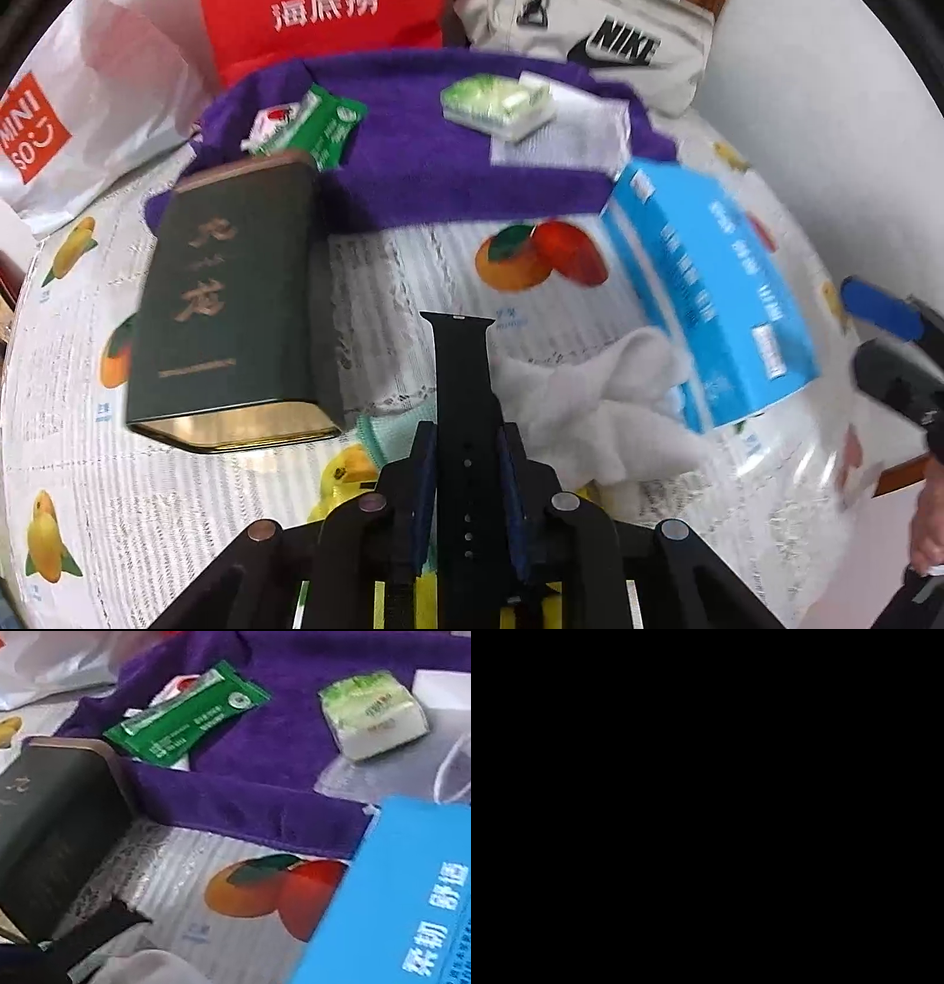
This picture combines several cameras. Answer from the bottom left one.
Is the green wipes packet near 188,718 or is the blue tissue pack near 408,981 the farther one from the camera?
the green wipes packet
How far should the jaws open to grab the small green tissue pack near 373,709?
approx. 0.054 metres
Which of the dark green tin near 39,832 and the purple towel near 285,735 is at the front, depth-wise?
the dark green tin
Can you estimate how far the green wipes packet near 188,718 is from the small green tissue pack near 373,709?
approx. 0.150 metres
